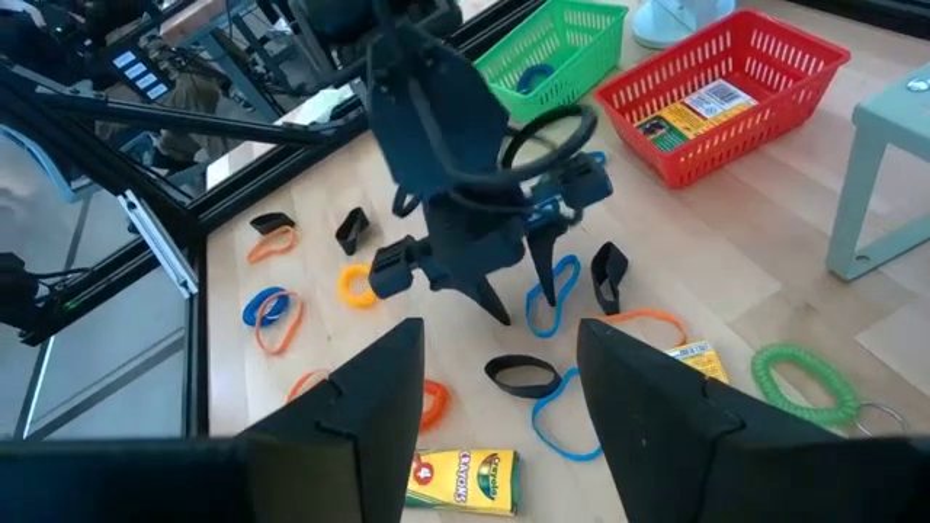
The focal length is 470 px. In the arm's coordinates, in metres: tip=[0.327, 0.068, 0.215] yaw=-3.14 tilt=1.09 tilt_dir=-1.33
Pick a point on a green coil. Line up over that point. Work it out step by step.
Green coil: at (837, 414)
Going straight down, the gripper lands at: (644, 518)
Error right in the picture ≈ 0.115 m
Error up in the picture ≈ 0.044 m
Picture right, in the arm's axes = (cos(yaw), sin(yaw)) = (cos(-3.14), sin(-3.14)) = (-1.000, -0.002)
Picture up, in the arm's axes = (-sin(yaw), cos(yaw)) = (0.002, -1.000)
Move = error right * picture right + error up * picture up = 0.115 * (-1.000, -0.002) + 0.044 * (0.002, -1.000) = (-0.115, -0.044) m
New position = tip + move = (0.327, 0.068) + (-0.115, -0.044) = (0.212, 0.024) m
Length of the move = sqrt((-0.115)^2 + (-0.044)^2) = 0.123 m
Already lined up (within 0.02 m)? 0.123 >= 0.02, so no
